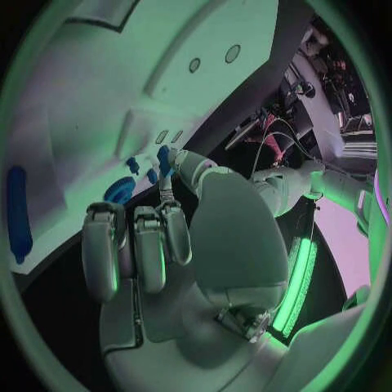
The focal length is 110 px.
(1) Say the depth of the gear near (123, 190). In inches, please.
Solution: 6.6
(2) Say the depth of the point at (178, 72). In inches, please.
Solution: 2.7
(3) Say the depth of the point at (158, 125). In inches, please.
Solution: 4.5
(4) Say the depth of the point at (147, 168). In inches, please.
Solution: 8.0
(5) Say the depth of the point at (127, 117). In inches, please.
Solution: 3.0
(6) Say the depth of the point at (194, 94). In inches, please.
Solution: 4.3
